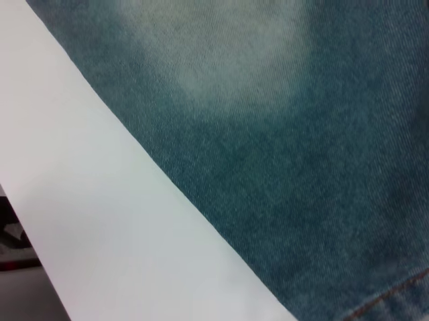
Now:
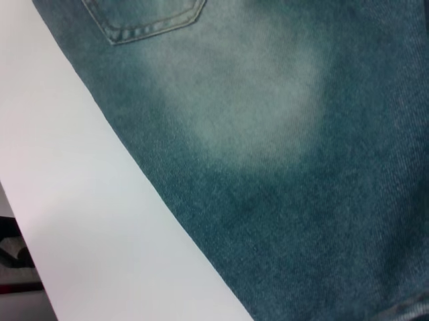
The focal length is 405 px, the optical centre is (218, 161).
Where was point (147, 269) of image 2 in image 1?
[140, 229]
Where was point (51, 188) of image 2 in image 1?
[36, 155]
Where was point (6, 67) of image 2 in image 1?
out of view
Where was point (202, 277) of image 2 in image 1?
[196, 232]
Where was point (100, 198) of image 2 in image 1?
[86, 161]
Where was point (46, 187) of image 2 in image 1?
[31, 155]
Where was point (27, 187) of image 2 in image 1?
[12, 156]
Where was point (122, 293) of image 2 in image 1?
[116, 255]
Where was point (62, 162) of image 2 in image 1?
[44, 127]
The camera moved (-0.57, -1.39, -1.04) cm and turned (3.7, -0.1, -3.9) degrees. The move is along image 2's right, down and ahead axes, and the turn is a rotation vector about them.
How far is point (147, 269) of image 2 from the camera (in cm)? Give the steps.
In image 1: (140, 229)
Lens distortion: small
With the camera's turn undone = (140, 229) rotated by (-3.7, 0.1, 3.9) degrees = (134, 251)
Disparity in y = 251 − 269 = -18 px
Pixels from centre = 251 − 161 = 90 px
Depth = (focal length × move down − pixels from centre × move ahead) / disparity = (405 × (-1.39) − 90 × (-1.04)) / (-18) = (-562.95 − (-93.6)) / (-18) = -469.35 / (-18) = 26.1 cm
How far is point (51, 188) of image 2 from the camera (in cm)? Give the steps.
In image 1: (36, 155)
Lens distortion: small
With the camera's turn undone = (36, 155) rotated by (-3.7, 0.1, 3.9) degrees = (37, 169)
Disparity in y = 169 − 188 = -19 px
Pixels from centre = 169 − 161 = 8 px
Depth = (focal length × move down − pixels from centre × move ahead) / disparity = (405 × (-1.39) − 8 × (-1.04)) / (-19) = (-562.95 − (-8.32)) / (-19) = -554.63 / (-19) = 29.2 cm
